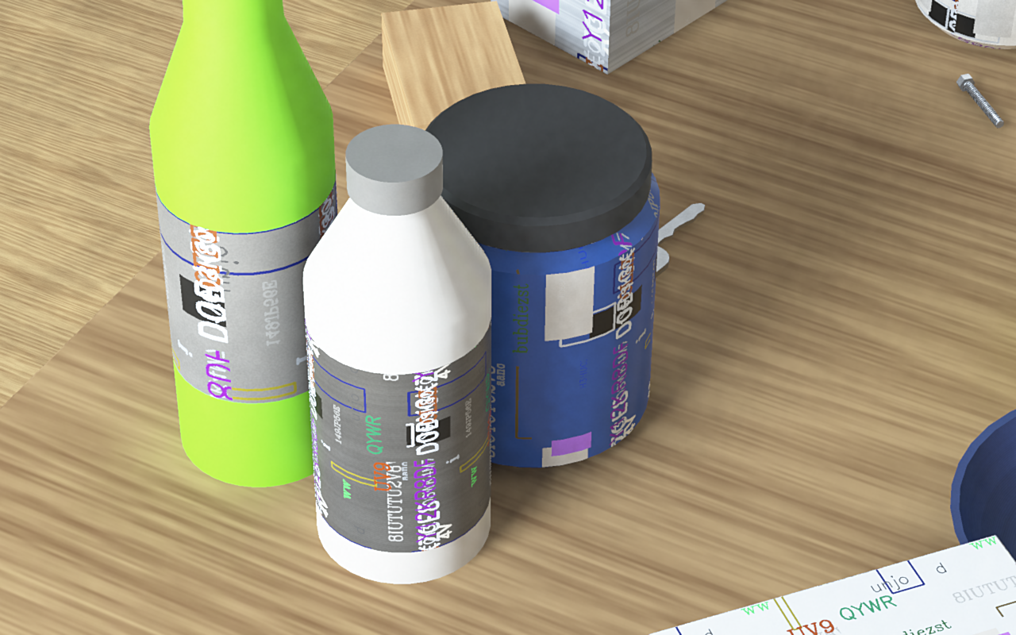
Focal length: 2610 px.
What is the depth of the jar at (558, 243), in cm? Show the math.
True size: about 13.3 cm
Edge pixels: (526, 83), (601, 451)
Size in pixels = sqrt((601 - 526)^2 + (451 - 83)^2) = 376 px
Depth = focal length * true size / size in pixels = 2610 * 13.3 / 376 = 92.3 cm
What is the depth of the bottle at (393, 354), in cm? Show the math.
True size: about 5.9 cm
Edge pixels: (307, 354), (490, 354)
Size in pixels = 490 - 307 = 183 px
Depth = focal length * true size / size in pixels = 2610 * 5.9 / 183 = 84.1 cm
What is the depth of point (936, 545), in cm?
90.3
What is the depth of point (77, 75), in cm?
235.7
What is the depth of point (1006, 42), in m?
1.12
